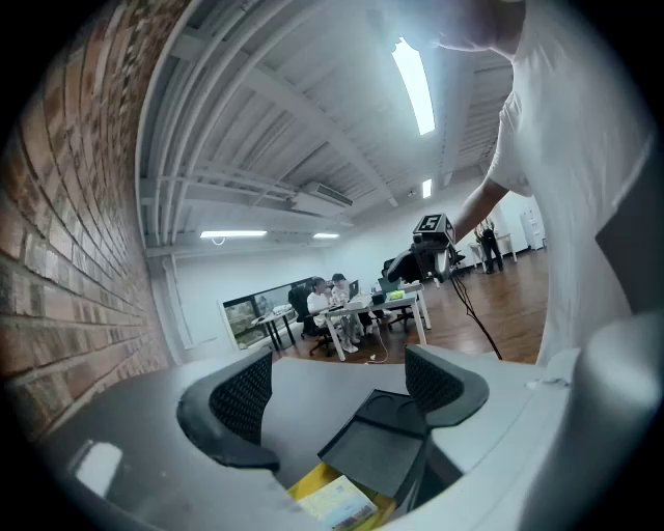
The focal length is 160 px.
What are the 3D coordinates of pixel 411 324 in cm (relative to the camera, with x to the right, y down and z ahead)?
(120.4, 91.3, 224.8)

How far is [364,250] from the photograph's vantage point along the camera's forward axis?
4.697m

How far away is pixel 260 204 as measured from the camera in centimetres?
242.5

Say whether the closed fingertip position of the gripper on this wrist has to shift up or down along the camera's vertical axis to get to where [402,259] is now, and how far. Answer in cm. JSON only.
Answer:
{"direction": "up", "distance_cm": 7.0}

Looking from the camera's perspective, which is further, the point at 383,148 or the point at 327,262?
the point at 327,262

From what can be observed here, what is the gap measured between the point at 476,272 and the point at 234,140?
528.3cm

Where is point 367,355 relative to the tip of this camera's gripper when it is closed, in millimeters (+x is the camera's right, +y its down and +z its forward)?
(421, 1109, 1752)

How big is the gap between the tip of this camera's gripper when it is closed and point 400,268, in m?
0.311

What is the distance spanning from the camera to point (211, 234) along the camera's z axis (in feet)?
6.904

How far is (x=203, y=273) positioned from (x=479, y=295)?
5.303 m

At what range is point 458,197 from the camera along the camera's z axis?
134.31 inches

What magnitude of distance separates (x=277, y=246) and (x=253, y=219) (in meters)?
1.063

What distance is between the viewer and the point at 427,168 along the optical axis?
9.481 feet

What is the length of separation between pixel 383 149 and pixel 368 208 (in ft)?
8.316

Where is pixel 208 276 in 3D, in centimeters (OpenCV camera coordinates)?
(-270.9, 21.6, 281.6)

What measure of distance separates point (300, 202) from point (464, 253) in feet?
13.673

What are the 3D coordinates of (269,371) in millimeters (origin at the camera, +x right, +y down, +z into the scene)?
(-46, 74, 92)

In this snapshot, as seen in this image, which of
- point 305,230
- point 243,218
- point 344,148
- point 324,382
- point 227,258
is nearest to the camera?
point 324,382

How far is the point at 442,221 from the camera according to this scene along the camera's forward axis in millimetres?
315

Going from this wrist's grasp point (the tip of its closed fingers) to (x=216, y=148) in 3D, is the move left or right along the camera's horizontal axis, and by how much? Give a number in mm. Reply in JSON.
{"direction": "left", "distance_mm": 1386}

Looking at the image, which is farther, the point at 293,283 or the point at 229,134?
the point at 293,283

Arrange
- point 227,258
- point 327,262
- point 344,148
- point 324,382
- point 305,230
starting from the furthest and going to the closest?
point 327,262, point 305,230, point 227,258, point 344,148, point 324,382

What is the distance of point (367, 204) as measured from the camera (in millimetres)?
4318

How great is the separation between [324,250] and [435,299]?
3632mm

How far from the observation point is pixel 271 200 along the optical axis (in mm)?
2595

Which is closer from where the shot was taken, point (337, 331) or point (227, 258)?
point (337, 331)

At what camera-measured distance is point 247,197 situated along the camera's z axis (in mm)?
2216
